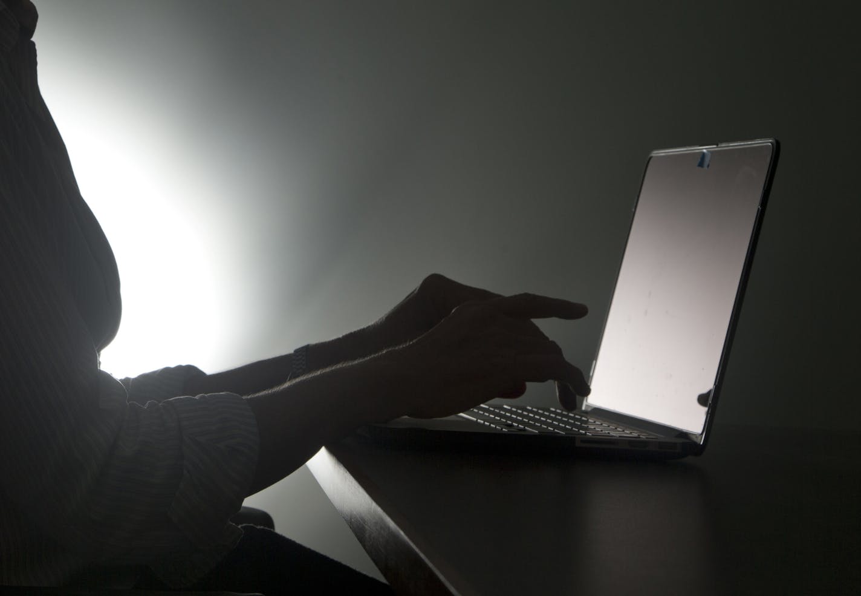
* **the sleeve cuff at (211, 477) longest dimension (centimeters):** 12.0
* **closer: the laptop at (647, 321) or the sleeve cuff at (211, 477):** sleeve cuff
